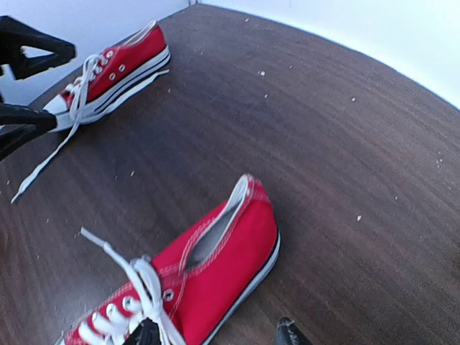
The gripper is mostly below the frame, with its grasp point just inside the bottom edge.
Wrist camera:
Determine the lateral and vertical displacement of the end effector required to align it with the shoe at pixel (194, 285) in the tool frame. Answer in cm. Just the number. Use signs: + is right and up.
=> [-1.5, -5.7]
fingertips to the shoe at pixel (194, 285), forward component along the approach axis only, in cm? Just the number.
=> 8.5
